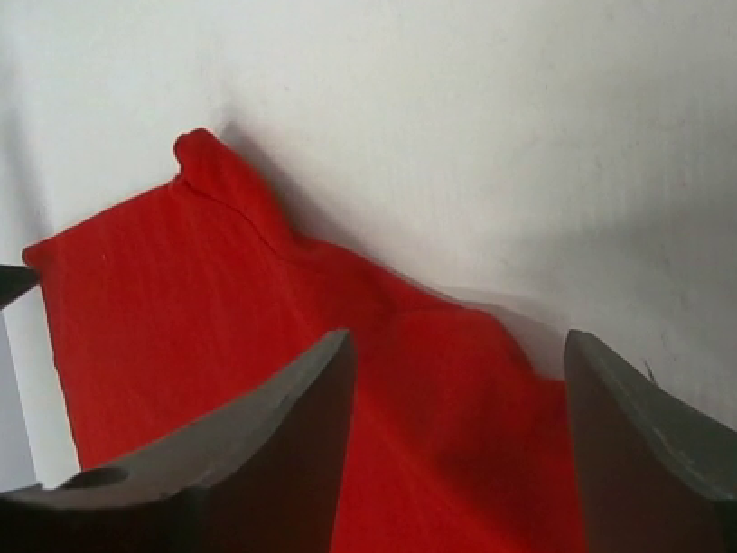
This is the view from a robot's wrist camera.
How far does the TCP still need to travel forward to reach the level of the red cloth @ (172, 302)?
About 14.5 cm, forward only.
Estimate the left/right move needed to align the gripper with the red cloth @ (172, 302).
Roughly 15.2 cm to the left.
